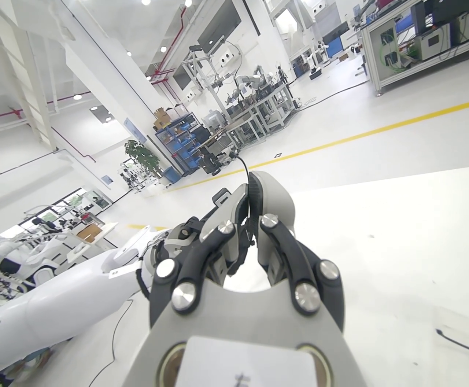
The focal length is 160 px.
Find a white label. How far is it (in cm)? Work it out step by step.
Position in the image: (210, 362)
Opposite edges: (182, 361), (313, 361)
Size in pixels = 313 − 182 = 131 px
Physical size ≈ 3.6 cm
Depth = focal length × physical size / size in pixels = 160 × 3.6 / 131 = 4.4 cm
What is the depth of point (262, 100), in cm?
364.6
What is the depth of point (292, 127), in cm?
353.5
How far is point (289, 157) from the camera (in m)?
2.50
